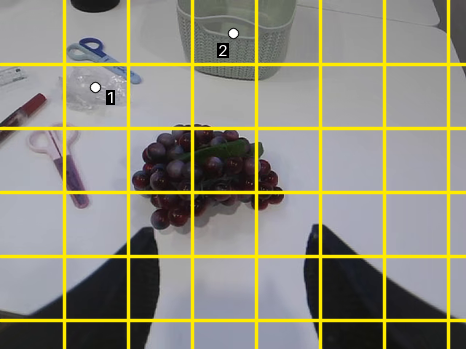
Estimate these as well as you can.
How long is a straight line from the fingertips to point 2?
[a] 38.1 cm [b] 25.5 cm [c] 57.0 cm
[a] 38.1 cm
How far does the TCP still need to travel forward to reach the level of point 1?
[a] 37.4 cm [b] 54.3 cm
[a] 37.4 cm
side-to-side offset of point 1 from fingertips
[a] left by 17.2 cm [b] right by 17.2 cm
[a] left by 17.2 cm
